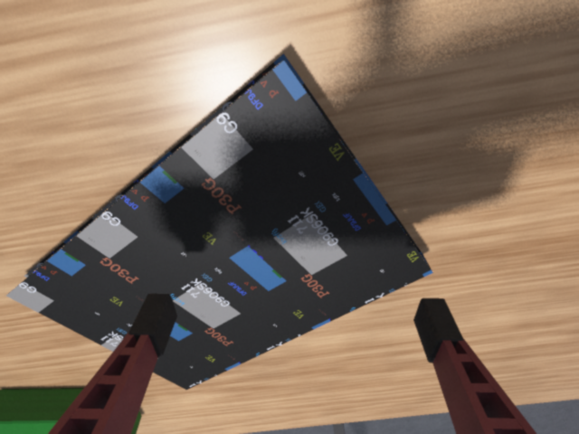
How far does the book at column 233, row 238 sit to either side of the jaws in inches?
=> 1.2 left
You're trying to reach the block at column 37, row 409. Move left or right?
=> left
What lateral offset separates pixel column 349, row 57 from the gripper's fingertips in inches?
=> 0.8 right
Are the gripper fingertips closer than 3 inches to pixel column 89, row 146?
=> Nope.
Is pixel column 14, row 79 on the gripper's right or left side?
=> left
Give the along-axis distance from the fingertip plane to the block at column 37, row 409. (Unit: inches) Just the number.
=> 1.0
